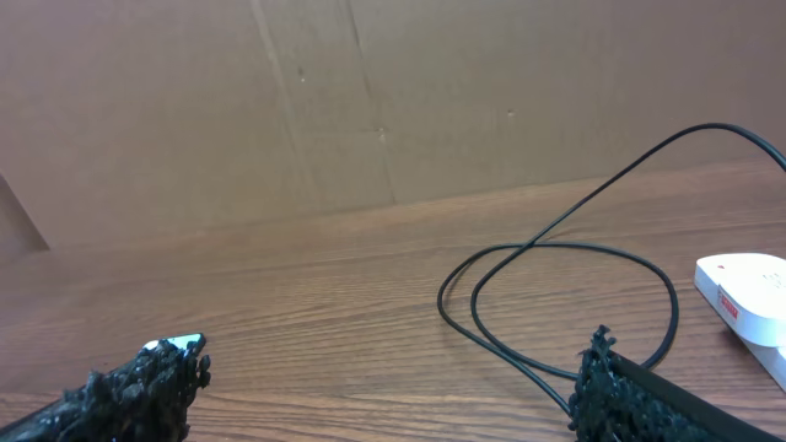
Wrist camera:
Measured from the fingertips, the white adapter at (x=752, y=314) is 27.4 cm away.
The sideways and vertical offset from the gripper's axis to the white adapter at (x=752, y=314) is 22.6 cm to the right and 8.6 cm down.
